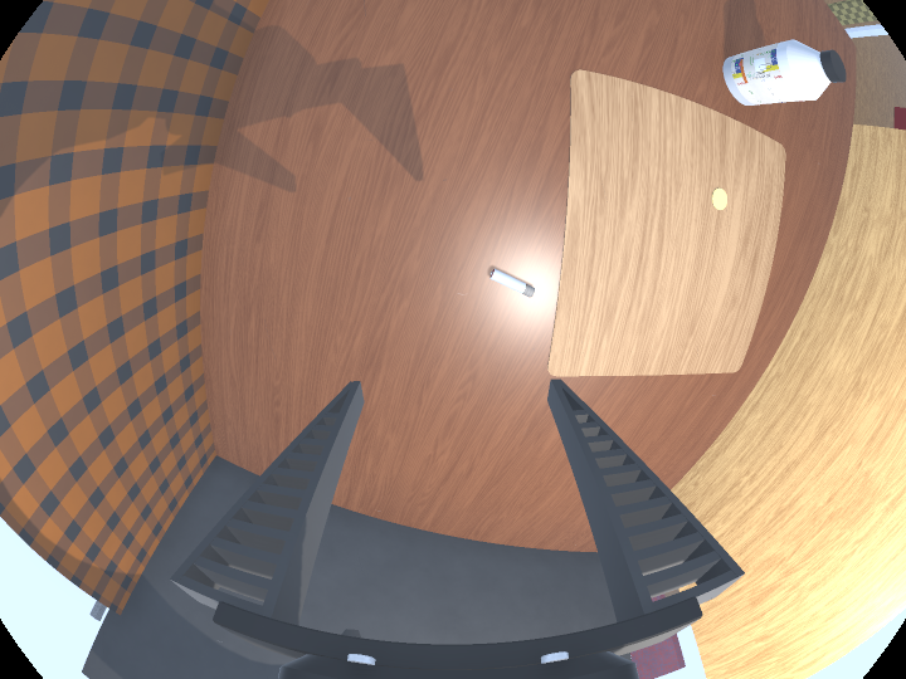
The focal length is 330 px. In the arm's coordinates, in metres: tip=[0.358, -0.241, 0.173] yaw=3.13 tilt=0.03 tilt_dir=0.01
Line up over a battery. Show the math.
Battery: pixel (512, 283)
Where the gripper would land: (460, 271)
Error right in the picture ≈ 0.049 m
Error up in the picture ≈ -0.008 m
Picture right, in the arm's axes = (cos(yaw), sin(yaw)) = (cos(3.13), sin(3.13)) = (-1.000, 0.012)
Picture up, in the arm's axes = (-sin(yaw), cos(yaw)) = (-0.012, -1.000)
Move = error right * picture right + error up * picture up = 0.049 * (-1.000, 0.012) + (-0.008) * (-0.012, -1.000) = (-0.049, 0.009) m
Target = tip + move = (0.358, -0.241) + (-0.049, 0.009) = (0.309, -0.232) m
Distance to move = sqrt((-0.049)^2 + 0.009^2) = 0.050 m
Already lined up (within 0.02 m)? 0.050 >= 0.02, so no
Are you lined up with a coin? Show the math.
Coin: pixel (719, 199)
Where the gripper would land: (460, 271)
Error right in the picture ≈ 0.281 m
Error up in the picture ≈ 0.099 m
Picture right, in the arm's axes = (cos(yaw), sin(yaw)) = (cos(3.13), sin(3.13)) = (-1.000, 0.012)
Picture up, in the arm's axes = (-sin(yaw), cos(yaw)) = (-0.012, -1.000)
Move = error right * picture right + error up * picture up = 0.281 * (-1.000, 0.012) + 0.099 * (-0.012, -1.000) = (-0.282, -0.096) m
Target = tip + move = (0.358, -0.241) + (-0.282, -0.096) = (0.076, -0.337) m
Distance to move = sqrt((-0.282)^2 + (-0.096)^2) = 0.298 m
Lined up (within 0.02 m)? 0.298 >= 0.02, so no
